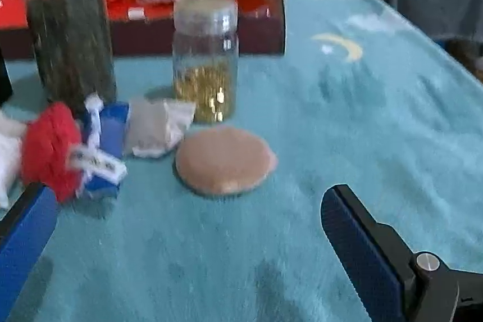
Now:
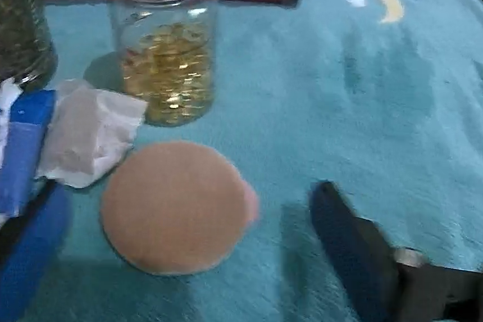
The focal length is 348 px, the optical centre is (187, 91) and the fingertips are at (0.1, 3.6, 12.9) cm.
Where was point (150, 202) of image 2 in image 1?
[209, 154]
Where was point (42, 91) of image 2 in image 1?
[116, 105]
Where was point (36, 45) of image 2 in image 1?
[109, 77]
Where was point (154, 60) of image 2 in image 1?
[197, 81]
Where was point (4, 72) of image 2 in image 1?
[87, 91]
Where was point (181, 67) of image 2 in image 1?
[216, 82]
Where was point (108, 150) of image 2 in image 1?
[173, 134]
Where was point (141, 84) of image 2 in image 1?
[190, 96]
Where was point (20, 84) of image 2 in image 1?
[101, 98]
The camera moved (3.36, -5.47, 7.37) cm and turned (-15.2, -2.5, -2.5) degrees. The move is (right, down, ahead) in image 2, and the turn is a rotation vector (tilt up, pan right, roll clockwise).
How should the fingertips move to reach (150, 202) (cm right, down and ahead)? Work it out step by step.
In image 1: (209, 154)
Lens distortion: small
Without the rotation = (209, 154) rotated by (15.2, 2.5, 2.5) degrees = (223, 62)
Parallax in y = 62 − 202 = -140 px
Pixels from centre = 62 − 91 = -29 px
Depth = (focal length × move down − pixels from centre × move ahead) ÷ parallax = (348 × (-5.47) − (-29) × 7.37) ÷ (-140) = (-1903.56 − (-213.73)) ÷ (-140) = -1689.83 ÷ (-140) = 12.1 cm
Right of the camera = (x − centre x) × depth ÷ focal length = (150 − 187) × 12.1 ÷ 348 = -1.3 cm
Down from the camera = (y − centre y) × depth ÷ focal length = (202 − 91) × 12.1 ÷ 348 = 3.9 cm
From the fingertips = (right, down, depth) − fingertips = (-1.3, 3.9, 12.1) − (0.1, 3.6, 12.9) = (-1.4, 0.3, -0.8) cm
Between the fingers? yes
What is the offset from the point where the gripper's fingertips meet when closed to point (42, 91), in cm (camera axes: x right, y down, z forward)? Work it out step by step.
In image 1: (116, 105)
Lens distortion: too large to triangulate
Depth by eye ≈ 15.4 cm
Right of the camera ≈ -6.8 cm
Down from the camera ≈ 0.0 cm
From the fingertips = (right, down, depth) − fingertips = (-6.8, 0.0, 15.4) − (0.1, 3.6, 12.9) = (-6.9, -3.6, 2.5) cm
Between the fingers? no
